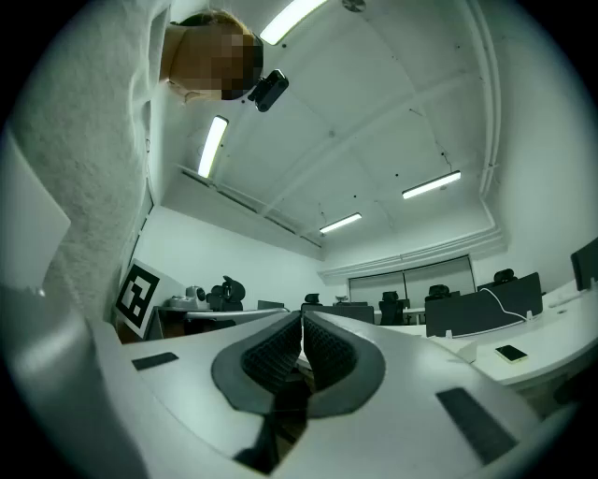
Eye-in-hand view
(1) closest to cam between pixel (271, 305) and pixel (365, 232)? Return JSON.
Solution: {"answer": "pixel (271, 305)"}
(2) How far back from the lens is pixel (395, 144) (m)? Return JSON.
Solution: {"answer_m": 1.96}
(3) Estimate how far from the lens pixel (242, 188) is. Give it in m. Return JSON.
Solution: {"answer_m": 3.32}
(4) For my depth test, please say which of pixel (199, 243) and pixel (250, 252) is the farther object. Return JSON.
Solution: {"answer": "pixel (250, 252)"}
